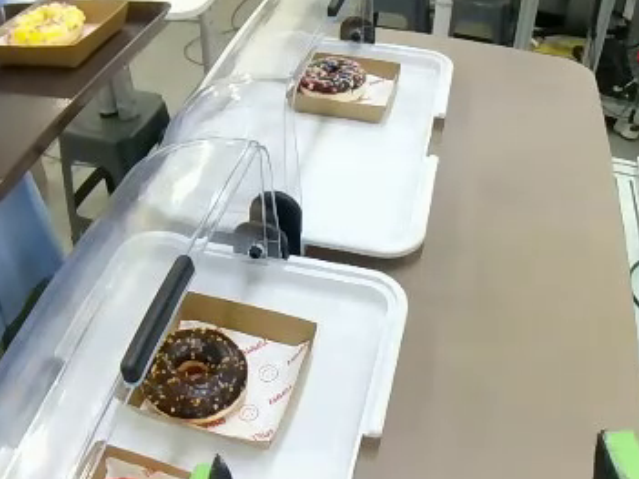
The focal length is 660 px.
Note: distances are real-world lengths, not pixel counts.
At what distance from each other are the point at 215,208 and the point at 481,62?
69.0 centimetres

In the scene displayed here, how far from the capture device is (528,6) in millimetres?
2332

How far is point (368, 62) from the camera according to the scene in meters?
0.96

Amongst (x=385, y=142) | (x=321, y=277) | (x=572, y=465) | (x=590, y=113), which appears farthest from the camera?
(x=590, y=113)

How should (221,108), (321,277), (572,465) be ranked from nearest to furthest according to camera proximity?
1. (572,465)
2. (221,108)
3. (321,277)

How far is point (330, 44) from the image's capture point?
99.1cm

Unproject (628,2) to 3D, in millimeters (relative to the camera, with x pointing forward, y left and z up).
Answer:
(2781, -1463, 1150)

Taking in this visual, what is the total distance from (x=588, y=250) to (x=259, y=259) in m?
0.37

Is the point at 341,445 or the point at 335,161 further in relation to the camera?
the point at 335,161

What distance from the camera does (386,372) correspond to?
562mm

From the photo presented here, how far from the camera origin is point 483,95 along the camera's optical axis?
0.94m

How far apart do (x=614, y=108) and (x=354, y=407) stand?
7.990 ft

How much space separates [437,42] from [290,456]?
780mm

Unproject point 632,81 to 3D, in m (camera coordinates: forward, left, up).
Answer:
(2.569, -1.338, 0.696)

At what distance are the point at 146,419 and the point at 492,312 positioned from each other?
0.35m

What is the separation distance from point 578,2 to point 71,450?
312.4cm

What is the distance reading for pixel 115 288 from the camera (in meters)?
0.45

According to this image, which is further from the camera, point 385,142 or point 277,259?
point 385,142

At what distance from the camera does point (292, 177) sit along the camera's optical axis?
705 mm

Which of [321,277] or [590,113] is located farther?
[590,113]

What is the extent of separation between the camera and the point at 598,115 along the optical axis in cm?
92.3

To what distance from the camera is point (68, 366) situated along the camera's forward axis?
410 millimetres

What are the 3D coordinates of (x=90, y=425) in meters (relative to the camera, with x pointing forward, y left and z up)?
(0.385, 0.145, -0.115)
